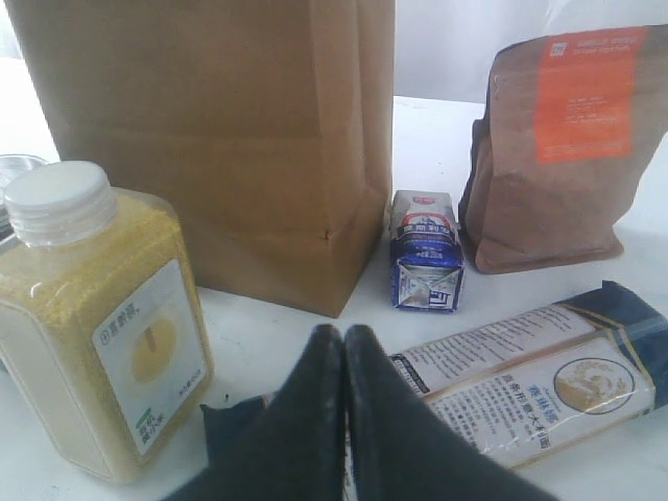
1. How far must the end effector move forward until its tips are level with the bottle at pixel x=99, y=314 in meters?
0.096 m
2. What lateral offset separates the bottle at pixel x=99, y=314 from the gripper's fingertips in meters?
left by 0.099 m
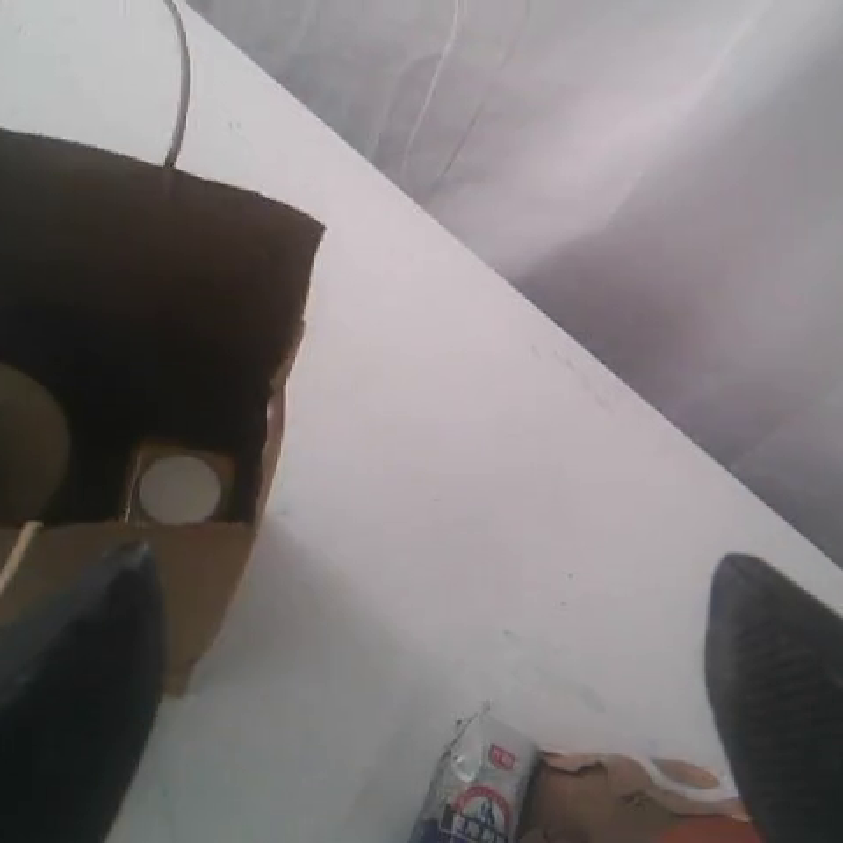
3. How far must the end effector move forward until its tips are level with the bag at pixel x=106, y=246 in meters?
0.276 m
4. What lateral offset separates the round olive lid at pixel x=14, y=439 from the gripper's fingertips in meters?
left by 0.178 m
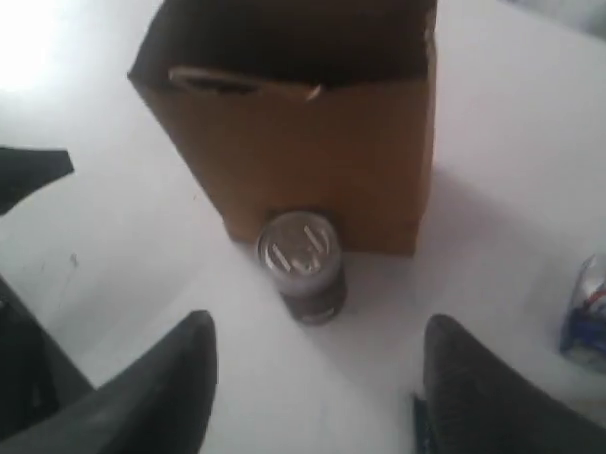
5. How far must the end effector move forward until its tips are level with the can at pixel x=302, y=262 in meters?
0.271 m
6. What lateral offset separates the can at pixel x=302, y=262 from the gripper's fingertips in meters?
left by 0.010 m
